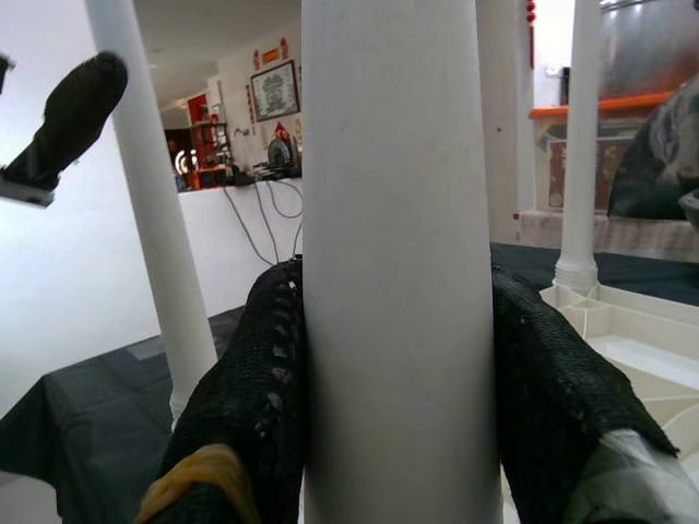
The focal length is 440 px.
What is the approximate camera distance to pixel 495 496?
7.6cm

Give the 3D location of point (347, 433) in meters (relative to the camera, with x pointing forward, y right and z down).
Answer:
(0.071, -0.001, 0.028)

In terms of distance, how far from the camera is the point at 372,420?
0.07m

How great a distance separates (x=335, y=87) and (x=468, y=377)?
0.05m

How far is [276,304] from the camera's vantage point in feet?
0.24

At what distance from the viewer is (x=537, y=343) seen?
0.07 metres

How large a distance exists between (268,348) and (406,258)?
0.03 meters

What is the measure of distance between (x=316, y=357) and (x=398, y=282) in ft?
0.06

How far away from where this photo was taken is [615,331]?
0.49 m

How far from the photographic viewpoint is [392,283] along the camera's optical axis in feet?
0.22

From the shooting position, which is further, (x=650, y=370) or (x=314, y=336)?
(x=650, y=370)

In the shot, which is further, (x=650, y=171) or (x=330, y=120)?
(x=650, y=171)

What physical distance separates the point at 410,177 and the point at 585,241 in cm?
55.4

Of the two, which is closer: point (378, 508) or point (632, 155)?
point (378, 508)

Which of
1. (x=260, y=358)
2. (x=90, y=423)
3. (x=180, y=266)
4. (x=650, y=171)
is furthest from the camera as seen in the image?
(x=650, y=171)

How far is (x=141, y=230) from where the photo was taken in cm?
33.1

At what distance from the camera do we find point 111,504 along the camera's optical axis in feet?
1.16

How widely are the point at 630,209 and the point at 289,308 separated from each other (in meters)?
1.08

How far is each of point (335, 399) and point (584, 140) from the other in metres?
0.57

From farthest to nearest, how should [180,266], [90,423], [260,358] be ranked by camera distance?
[90,423], [180,266], [260,358]

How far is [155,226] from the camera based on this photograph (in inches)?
13.05

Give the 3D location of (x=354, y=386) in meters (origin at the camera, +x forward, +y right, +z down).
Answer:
(0.070, 0.000, 0.020)

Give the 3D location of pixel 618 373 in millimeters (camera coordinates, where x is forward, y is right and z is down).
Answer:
(60, 36, 15)
